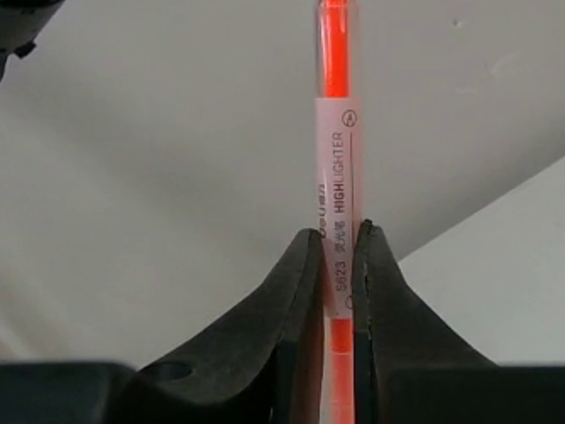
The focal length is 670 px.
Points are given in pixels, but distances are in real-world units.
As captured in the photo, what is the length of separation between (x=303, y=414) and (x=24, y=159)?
0.67m

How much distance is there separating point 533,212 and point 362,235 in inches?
20.85

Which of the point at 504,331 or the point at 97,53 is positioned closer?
the point at 504,331

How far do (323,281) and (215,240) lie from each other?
620mm

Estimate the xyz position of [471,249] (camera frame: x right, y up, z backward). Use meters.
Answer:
(0.181, -0.036, -0.633)

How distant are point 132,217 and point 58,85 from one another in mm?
150

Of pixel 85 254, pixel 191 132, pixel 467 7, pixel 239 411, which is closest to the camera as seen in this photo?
pixel 239 411

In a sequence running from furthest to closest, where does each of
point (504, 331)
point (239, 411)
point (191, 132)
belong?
point (191, 132)
point (504, 331)
point (239, 411)

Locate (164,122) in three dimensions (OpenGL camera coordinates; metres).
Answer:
(-0.113, 0.088, -0.667)

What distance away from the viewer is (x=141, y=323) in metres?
0.77

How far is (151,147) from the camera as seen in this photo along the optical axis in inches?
26.69

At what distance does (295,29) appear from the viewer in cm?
63.1

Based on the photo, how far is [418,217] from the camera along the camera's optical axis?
2.360 ft

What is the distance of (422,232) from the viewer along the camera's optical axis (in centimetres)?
72.7

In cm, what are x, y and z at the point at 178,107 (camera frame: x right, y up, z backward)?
(-10.0, 10.2, -66.1)

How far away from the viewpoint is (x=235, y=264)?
738 millimetres

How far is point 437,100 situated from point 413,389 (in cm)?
66.0

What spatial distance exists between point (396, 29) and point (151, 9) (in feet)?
0.76

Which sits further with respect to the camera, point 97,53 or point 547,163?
point 547,163

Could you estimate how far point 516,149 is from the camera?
68.9cm

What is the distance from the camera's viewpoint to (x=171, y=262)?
734mm

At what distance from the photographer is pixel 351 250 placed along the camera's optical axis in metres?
0.13

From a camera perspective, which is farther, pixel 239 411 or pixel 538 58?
pixel 538 58
